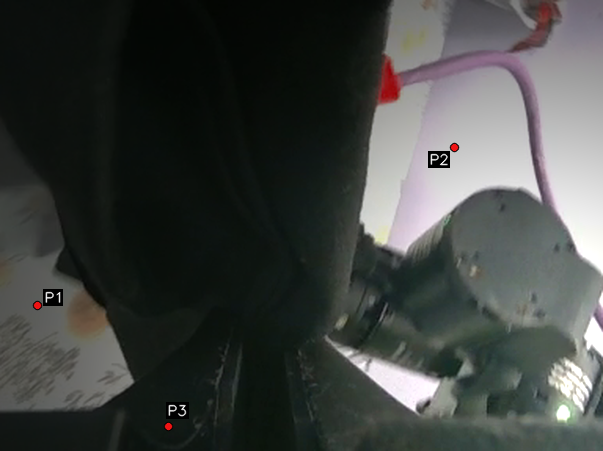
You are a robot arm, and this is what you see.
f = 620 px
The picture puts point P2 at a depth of 31.4 inches.
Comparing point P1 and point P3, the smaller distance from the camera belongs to point P3.
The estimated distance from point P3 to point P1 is 11.5 inches.
